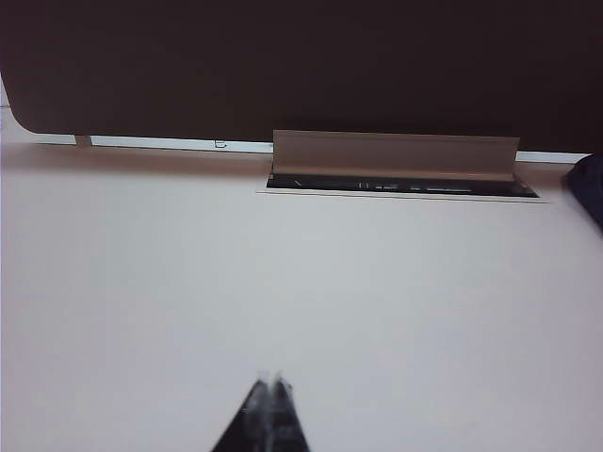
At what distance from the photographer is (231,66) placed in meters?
0.633

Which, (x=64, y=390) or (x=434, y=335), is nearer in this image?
(x=64, y=390)

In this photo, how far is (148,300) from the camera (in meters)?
0.369

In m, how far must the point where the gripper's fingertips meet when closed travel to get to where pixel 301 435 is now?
0.188

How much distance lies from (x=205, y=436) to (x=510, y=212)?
45.6 cm

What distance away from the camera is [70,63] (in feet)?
2.085

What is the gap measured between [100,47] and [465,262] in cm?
57.9

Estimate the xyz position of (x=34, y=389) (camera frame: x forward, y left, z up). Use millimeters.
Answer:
(284, 180, -109)

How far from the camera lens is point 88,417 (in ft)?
0.875

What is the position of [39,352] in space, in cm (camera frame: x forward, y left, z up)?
(31.3, 19.5, -9.3)

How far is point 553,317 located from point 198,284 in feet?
1.022

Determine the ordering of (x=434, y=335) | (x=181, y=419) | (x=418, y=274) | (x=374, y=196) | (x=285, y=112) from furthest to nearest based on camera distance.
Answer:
(x=285, y=112) → (x=374, y=196) → (x=418, y=274) → (x=434, y=335) → (x=181, y=419)

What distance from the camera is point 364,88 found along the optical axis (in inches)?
25.25

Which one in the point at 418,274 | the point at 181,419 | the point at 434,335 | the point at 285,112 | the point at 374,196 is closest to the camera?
the point at 181,419

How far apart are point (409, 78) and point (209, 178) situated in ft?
1.072

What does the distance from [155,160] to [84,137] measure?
0.464ft

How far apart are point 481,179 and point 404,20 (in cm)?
25.5

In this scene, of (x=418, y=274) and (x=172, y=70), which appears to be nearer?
(x=418, y=274)

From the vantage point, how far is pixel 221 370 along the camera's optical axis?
0.997 ft

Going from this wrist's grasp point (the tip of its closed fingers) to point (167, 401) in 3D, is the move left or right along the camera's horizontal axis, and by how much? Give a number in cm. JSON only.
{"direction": "left", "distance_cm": 8.2}

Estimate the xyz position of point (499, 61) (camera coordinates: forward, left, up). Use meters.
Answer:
(0.617, -0.276, 0.234)

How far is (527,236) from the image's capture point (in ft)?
1.615

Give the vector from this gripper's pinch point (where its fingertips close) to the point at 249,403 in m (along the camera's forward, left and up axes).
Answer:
(0.181, 0.028, -0.078)

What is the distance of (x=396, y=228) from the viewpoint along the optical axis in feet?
1.642

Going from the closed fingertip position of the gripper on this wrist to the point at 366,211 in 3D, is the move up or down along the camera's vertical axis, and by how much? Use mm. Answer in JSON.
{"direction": "up", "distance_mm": 54}

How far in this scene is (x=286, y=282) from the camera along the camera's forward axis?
1.307 ft

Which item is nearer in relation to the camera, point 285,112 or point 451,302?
point 451,302
